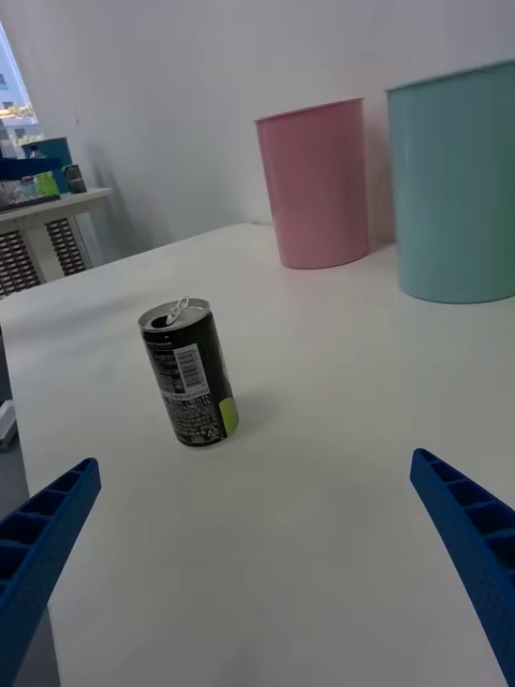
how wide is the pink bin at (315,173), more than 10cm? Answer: yes
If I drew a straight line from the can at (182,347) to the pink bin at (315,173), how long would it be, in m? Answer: 0.416m
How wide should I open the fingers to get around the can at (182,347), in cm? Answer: 4.9cm
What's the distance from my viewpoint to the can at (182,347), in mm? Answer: 283mm
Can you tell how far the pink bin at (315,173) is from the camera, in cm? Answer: 59.1cm
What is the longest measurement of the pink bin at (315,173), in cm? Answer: 21.7cm
